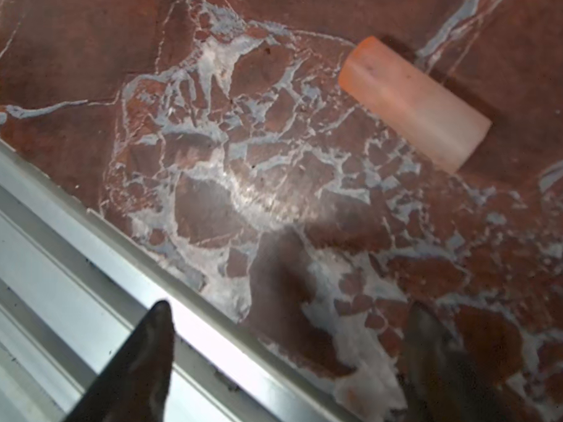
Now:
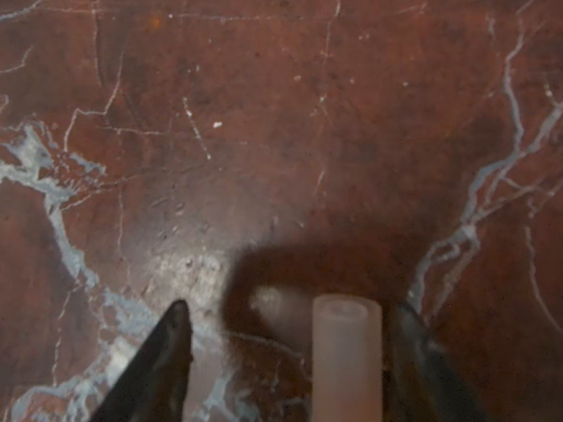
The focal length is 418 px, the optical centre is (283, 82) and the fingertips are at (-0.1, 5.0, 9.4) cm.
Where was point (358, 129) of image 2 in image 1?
out of view
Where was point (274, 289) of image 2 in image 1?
out of view
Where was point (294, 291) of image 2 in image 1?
out of view
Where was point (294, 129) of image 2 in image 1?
out of view
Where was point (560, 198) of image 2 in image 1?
out of view
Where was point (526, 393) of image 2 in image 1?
out of view
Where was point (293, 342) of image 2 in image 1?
[356, 38]
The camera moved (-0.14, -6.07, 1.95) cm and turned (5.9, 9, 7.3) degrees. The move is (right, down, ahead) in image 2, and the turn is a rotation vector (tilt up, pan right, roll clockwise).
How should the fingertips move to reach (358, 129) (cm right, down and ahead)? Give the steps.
Same point in image 1: out of view, so can't triangulate
Depth ≈ 10.6 cm
Right of the camera = (x − centre x) × depth ÷ focal length = (358 − 283) × 10.6 ÷ 418 = 1.9 cm
Down from the camera = (y − centre y) × depth ÷ focal length = (129 − 82) × 10.6 ÷ 418 = 1.2 cm
From the fingertips = (right, down, depth) − fingertips = (1.9, 1.2, 10.6) − (-0.1, 5.0, 9.4) = (2.0, -3.8, 1.2) cm
If I closed now, would that point be between the fingertips? no
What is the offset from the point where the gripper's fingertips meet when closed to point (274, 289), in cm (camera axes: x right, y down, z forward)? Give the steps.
Same point in image 1: out of view, so can't triangulate
Depth ≈ 10.5 cm
Right of the camera ≈ -0.2 cm
Down from the camera ≈ 4.9 cm
From the fingertips = (right, down, depth) − fingertips = (-0.2, 4.9, 10.5) − (-0.1, 5.0, 9.4) = (-0.1, -0.1, 1.1) cm
If I closed now, would that point be between the fingertips? maybe
